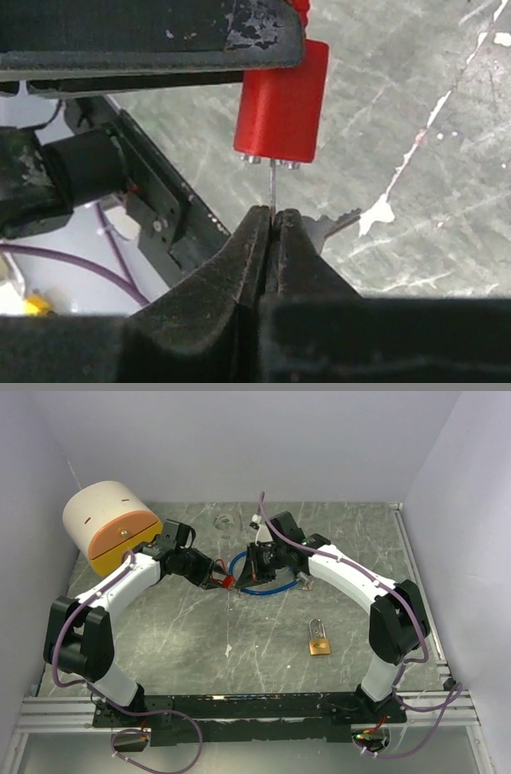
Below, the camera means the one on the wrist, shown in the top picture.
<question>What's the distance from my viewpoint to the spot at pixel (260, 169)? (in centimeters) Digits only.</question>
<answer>40.7</answer>
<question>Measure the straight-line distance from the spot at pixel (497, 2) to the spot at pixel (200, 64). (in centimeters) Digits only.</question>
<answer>17.4</answer>
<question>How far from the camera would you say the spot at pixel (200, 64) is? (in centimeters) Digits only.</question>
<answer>12.9</answer>
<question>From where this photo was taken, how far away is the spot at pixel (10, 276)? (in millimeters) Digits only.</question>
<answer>968</answer>
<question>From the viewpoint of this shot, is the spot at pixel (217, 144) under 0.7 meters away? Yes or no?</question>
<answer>Yes</answer>
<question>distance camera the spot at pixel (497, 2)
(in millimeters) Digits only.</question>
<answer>241</answer>
